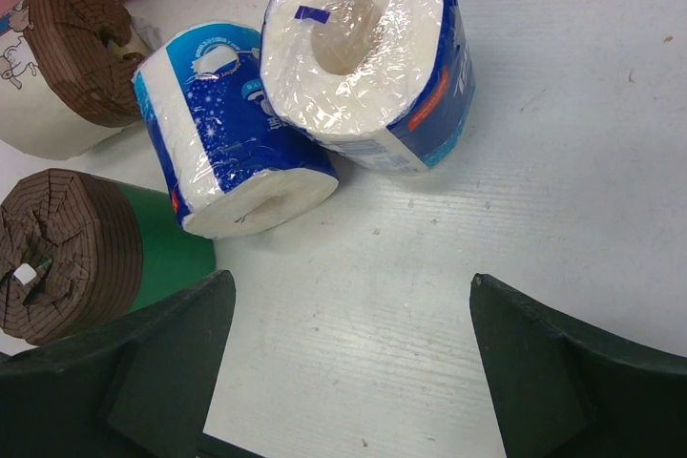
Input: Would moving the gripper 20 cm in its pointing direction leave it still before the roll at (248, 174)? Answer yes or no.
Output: No
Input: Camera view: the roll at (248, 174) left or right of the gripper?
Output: Left
